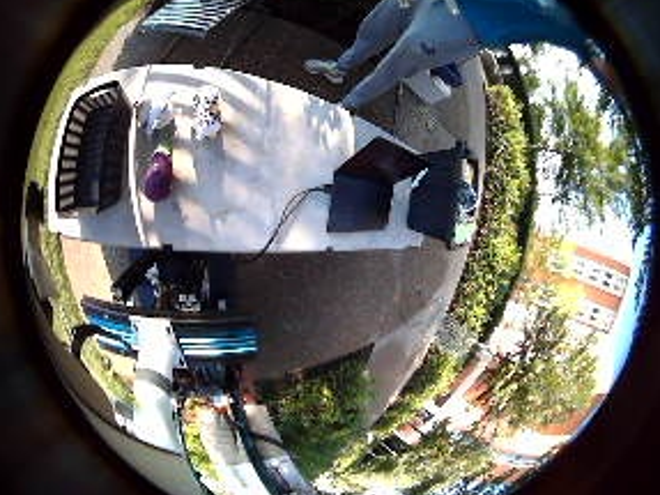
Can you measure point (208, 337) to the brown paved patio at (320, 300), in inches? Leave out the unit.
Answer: 43.6
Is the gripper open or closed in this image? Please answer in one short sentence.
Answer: The gripper's jaws cannot be made out clearly enough to tell.
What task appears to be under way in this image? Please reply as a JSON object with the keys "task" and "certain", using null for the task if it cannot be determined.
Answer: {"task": null, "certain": false}
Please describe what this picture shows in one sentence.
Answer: The picture is a fisheye view of a sunlit outdoor area, with a white table holding a laptop, a black slatted container, a purple object and some pale crumpled-looking items, while a person's legs, greenery and a building are visible around it.
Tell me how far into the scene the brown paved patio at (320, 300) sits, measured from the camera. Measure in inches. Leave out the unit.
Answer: 56.7
